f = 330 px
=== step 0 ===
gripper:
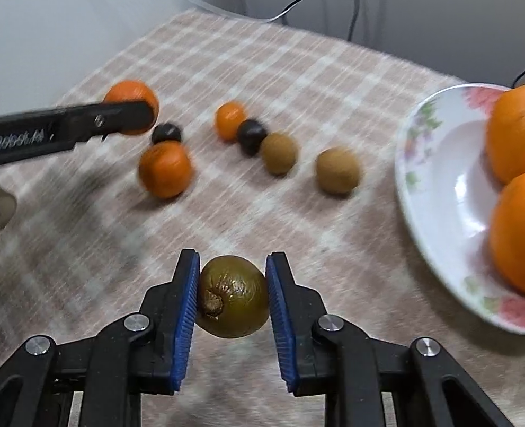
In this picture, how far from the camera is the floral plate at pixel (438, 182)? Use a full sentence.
The photo places the floral plate at pixel (438, 182) at a depth of 17.9 cm.
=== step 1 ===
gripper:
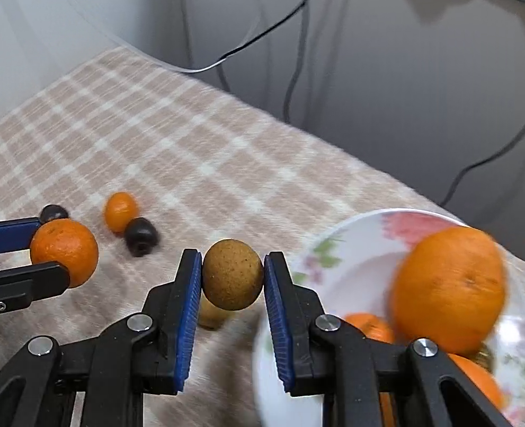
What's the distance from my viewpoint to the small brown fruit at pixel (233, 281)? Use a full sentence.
The small brown fruit at pixel (233, 281) is at a depth of 11.7 cm.
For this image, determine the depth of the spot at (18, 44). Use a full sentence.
The camera sees the spot at (18, 44) at a depth of 25.7 cm.
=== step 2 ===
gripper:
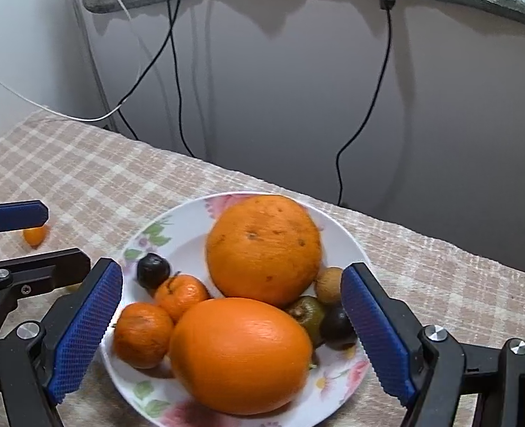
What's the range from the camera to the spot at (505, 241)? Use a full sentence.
Looking through the camera, the spot at (505, 241) is about 38.0 cm away.
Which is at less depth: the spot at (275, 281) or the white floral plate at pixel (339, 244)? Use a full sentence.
Out of the spot at (275, 281) and the white floral plate at pixel (339, 244), closest to the camera is the spot at (275, 281).
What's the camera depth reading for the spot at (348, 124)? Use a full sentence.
The depth of the spot at (348, 124) is 38.2 cm.
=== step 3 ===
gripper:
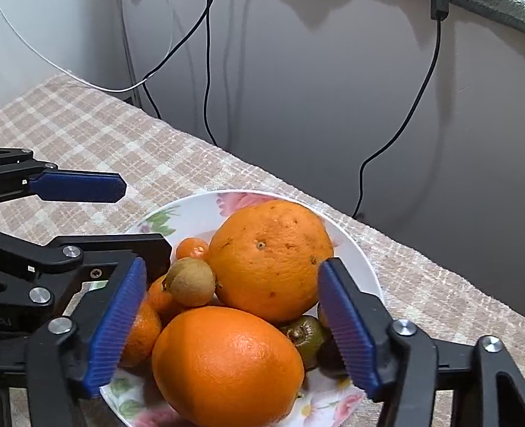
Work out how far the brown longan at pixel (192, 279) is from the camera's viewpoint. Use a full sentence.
Seen from the camera, the brown longan at pixel (192, 279) lies at a depth of 15.8 cm.
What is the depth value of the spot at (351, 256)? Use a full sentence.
The distance between the camera and the spot at (351, 256) comes out to 20.5 cm.
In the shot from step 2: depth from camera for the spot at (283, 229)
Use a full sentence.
The range from the camera to the spot at (283, 229) is 18.7 cm.
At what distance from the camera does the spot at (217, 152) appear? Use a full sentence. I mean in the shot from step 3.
Looking through the camera, the spot at (217, 152) is about 30.9 cm away.
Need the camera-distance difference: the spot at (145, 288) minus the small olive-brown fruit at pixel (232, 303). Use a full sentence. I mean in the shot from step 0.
The additional distance from the camera to the spot at (145, 288), beyond the small olive-brown fruit at pixel (232, 303), is 7.2 cm.
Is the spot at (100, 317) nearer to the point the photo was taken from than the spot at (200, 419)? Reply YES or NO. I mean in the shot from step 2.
YES.
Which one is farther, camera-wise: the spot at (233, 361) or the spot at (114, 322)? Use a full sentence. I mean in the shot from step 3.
Out of the spot at (233, 361) and the spot at (114, 322), the one further from the camera is the spot at (233, 361).
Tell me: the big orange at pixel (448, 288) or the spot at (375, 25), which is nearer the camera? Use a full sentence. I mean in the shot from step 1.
Of the big orange at pixel (448, 288) and the spot at (375, 25), nearest the camera position is the big orange at pixel (448, 288).
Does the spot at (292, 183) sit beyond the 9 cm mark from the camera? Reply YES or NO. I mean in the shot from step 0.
YES.
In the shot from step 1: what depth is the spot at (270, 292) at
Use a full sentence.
The spot at (270, 292) appears at a camera distance of 10.4 cm.
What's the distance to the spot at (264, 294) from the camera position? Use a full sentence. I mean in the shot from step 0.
The distance between the lens and the spot at (264, 294) is 11.5 cm.
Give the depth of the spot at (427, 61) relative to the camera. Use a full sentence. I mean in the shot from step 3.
From the lens, the spot at (427, 61) is about 26.6 cm away.
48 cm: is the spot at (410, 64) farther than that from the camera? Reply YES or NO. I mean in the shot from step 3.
NO.
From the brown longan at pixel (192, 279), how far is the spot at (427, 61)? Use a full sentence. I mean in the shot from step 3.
Taking depth into account, the brown longan at pixel (192, 279) and the spot at (427, 61) are 28.7 cm apart.
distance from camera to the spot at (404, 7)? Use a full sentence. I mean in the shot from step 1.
The distance from the camera to the spot at (404, 7) is 26.2 cm.
